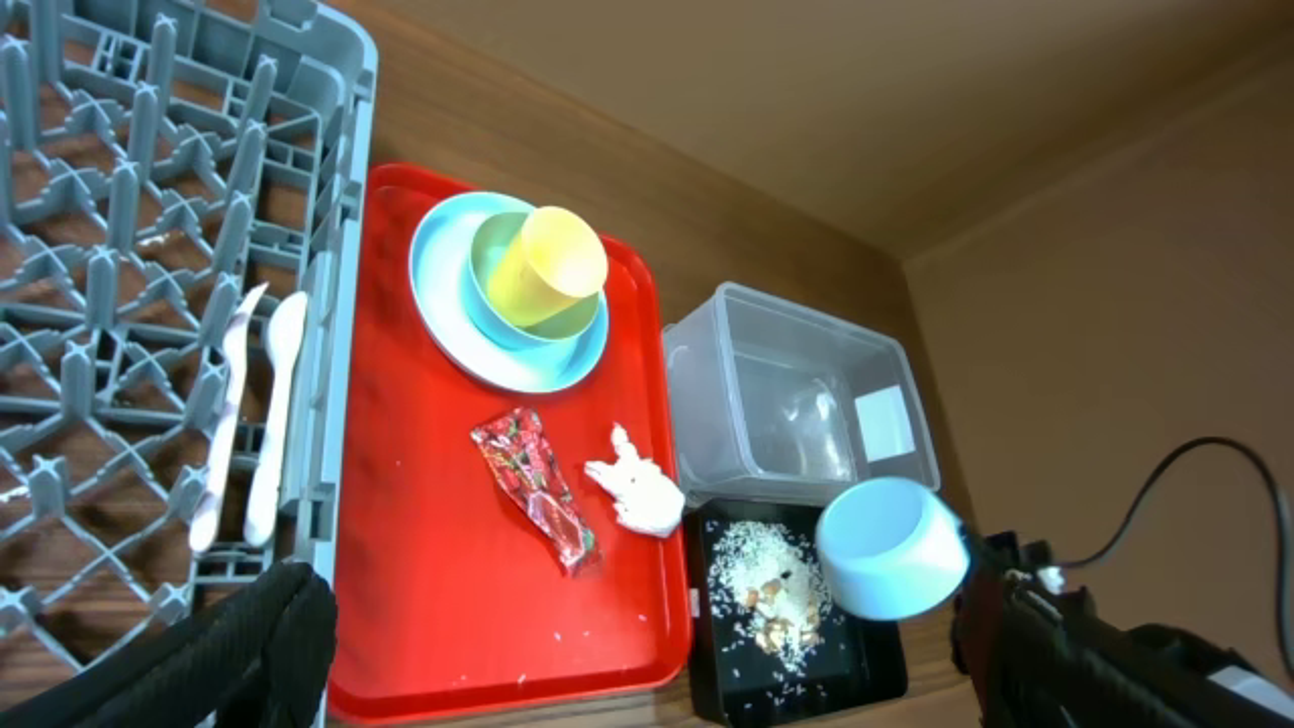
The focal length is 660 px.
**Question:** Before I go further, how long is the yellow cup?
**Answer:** The span of the yellow cup along its longest direction is 9.5 centimetres.

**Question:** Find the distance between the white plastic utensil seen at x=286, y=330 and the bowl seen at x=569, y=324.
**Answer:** As the crow flies, the white plastic utensil seen at x=286, y=330 to the bowl seen at x=569, y=324 is 20.7 centimetres.

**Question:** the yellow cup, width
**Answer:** In reality, the yellow cup is 6.6 centimetres wide.

